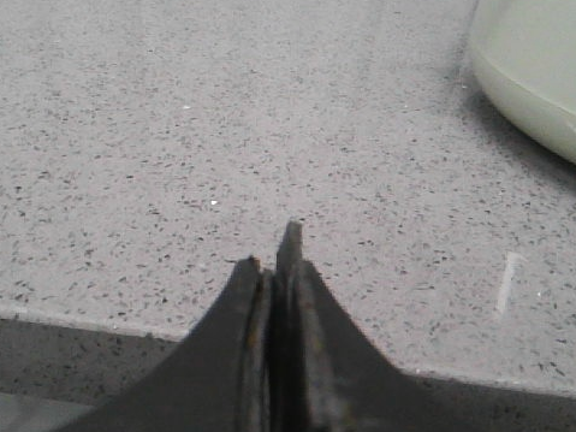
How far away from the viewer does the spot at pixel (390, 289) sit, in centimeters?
Close to 21.0 centimeters.
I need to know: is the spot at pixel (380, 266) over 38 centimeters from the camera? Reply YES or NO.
NO
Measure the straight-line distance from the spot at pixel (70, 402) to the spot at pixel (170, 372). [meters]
roughly 0.147 meters
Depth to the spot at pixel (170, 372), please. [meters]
Maybe 0.072 meters.
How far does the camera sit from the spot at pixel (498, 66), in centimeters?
Maybe 29.0 centimeters.
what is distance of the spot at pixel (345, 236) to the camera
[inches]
9.2 inches.
